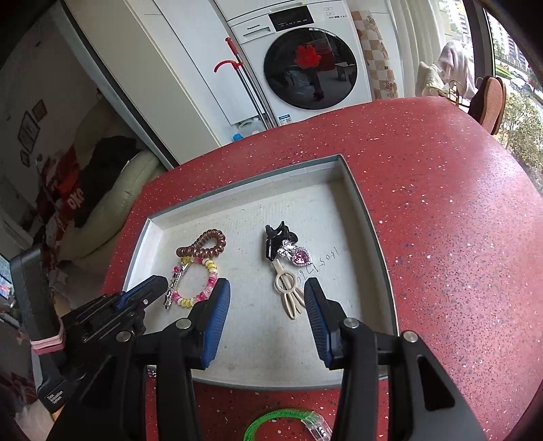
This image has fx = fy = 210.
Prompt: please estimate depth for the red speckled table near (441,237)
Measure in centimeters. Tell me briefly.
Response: Depth: 15 cm.

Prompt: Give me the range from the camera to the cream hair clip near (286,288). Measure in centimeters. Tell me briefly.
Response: Around 18 cm.

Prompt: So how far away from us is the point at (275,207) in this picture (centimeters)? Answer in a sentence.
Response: It's roughly 24 cm from the lens.

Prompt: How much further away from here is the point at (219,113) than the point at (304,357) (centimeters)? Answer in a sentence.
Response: Depth difference is 88 cm.

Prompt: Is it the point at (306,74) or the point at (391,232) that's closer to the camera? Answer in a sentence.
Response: I'd say the point at (391,232).

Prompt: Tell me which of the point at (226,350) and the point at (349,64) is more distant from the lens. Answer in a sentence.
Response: The point at (349,64) is the farther one.

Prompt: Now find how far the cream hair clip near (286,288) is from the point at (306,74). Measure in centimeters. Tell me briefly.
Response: About 111 cm.

